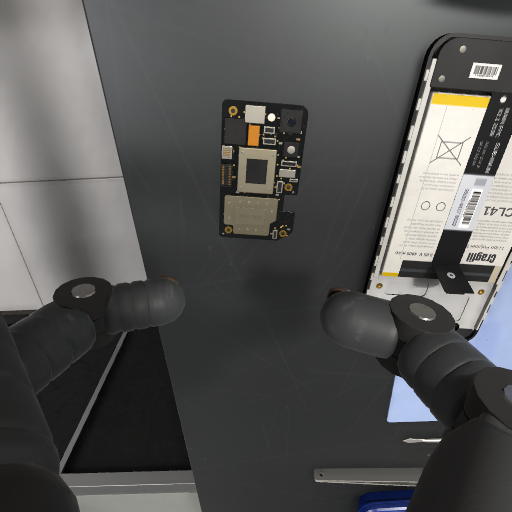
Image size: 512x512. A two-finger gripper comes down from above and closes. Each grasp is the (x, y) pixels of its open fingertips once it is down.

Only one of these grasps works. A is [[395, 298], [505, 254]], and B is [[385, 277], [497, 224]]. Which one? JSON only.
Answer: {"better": "A", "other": "slips"}

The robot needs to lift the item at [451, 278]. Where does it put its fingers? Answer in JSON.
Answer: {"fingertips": [[435, 298], [458, 251]]}

